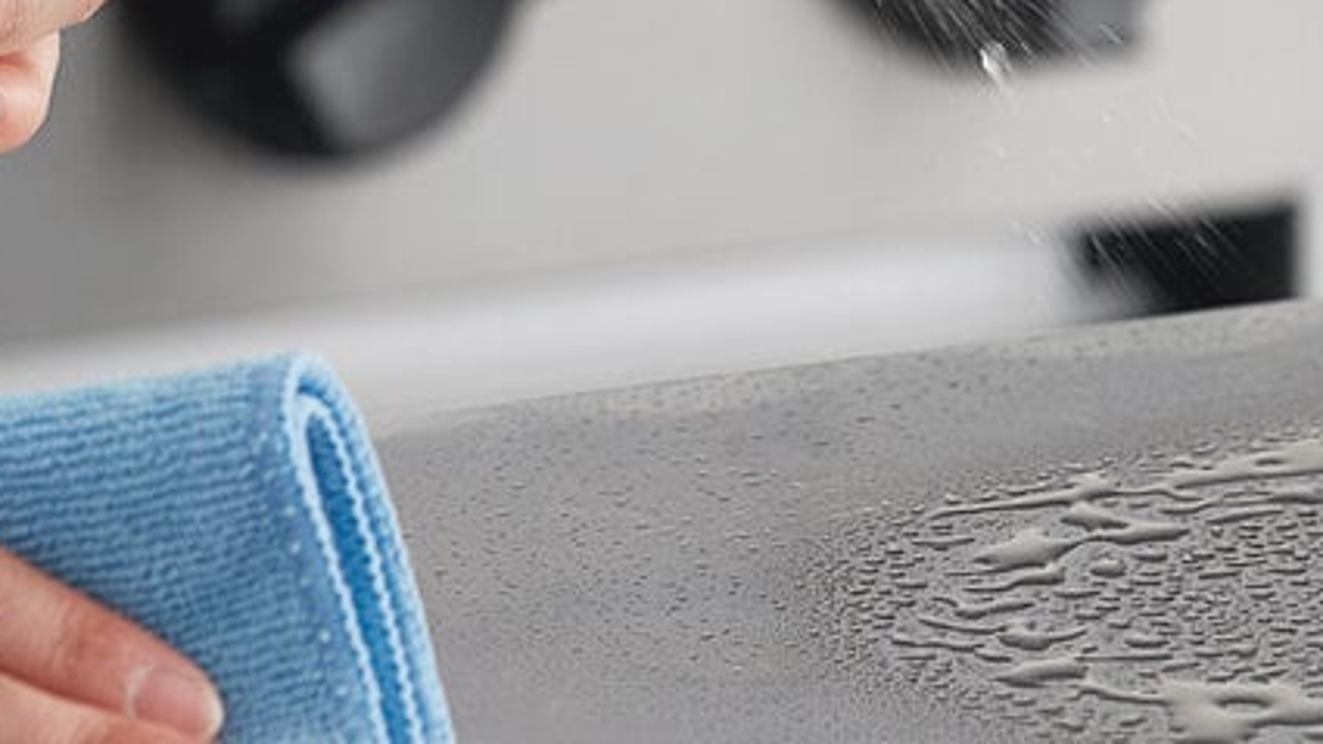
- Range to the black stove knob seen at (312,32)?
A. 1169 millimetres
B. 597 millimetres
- A.
